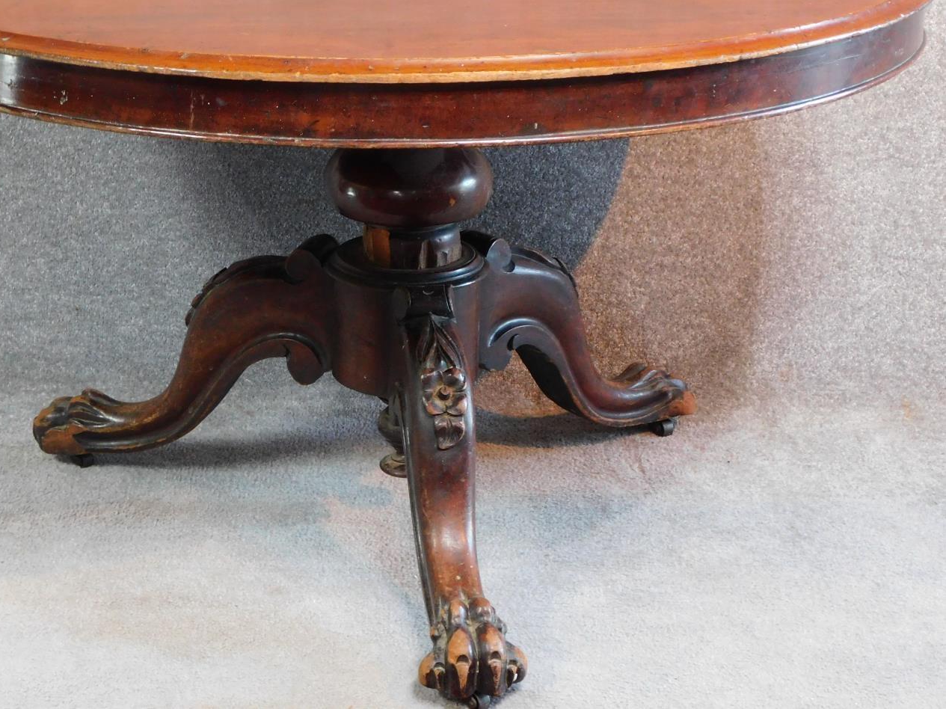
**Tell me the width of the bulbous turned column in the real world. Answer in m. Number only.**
0.19

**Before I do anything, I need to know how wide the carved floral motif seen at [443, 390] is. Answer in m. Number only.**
0.05

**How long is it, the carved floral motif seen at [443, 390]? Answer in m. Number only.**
0.14

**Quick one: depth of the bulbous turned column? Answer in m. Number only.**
2.55

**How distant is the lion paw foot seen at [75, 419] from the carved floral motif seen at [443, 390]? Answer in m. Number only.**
0.61

